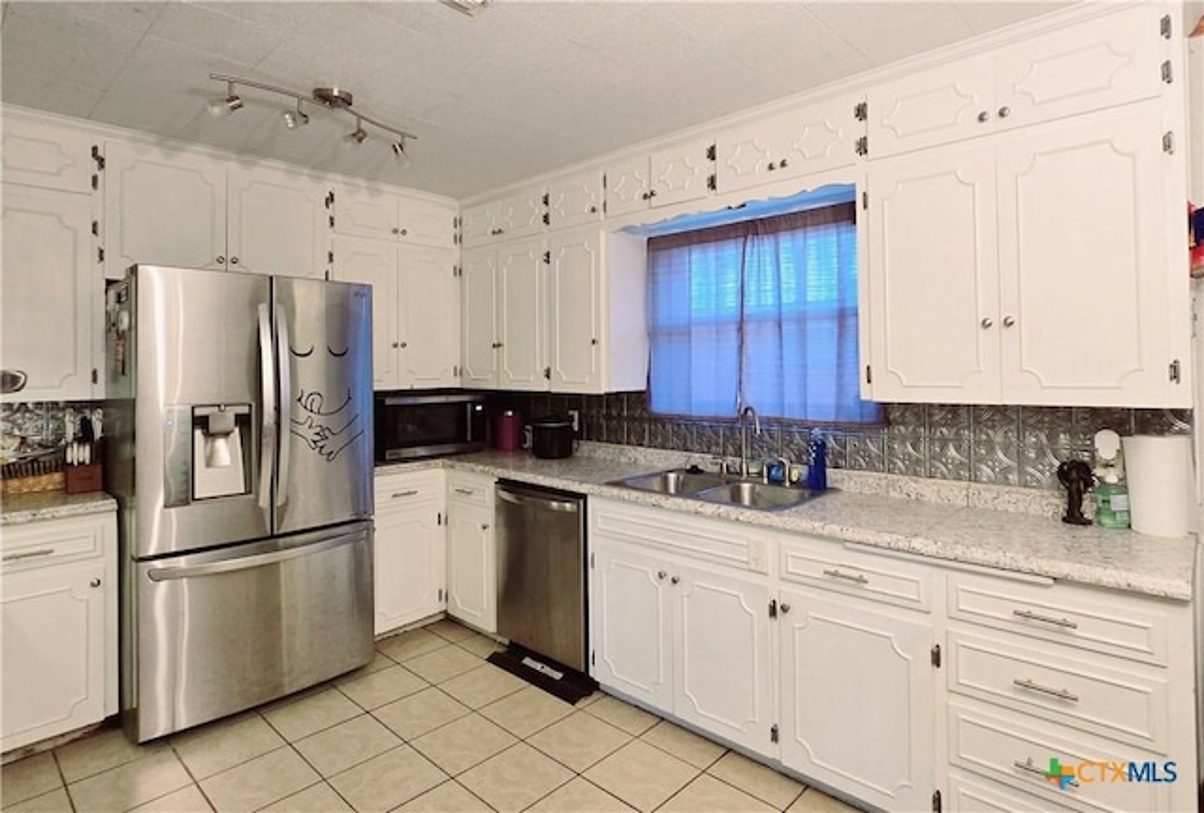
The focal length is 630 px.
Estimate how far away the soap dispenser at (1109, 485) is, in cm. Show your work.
Edges: (1110, 429), (1114, 528)
Real size ≈ 30.3 cm
Apparent size = √((1114 − 1110)² + (528 − 429)²) = 99 px
Depth = focal length × real size / apparent size = 630 × 30.3 / 99 = 192.8 cm
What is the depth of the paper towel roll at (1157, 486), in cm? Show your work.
Edges: (1158, 435), (1158, 537)
Real size ≈ 29.0 cm
Apparent size = 537 − 435 = 102 px
Depth = focal length × real size / apparent size = 630 × 29.0 / 102 = 179.1 cm
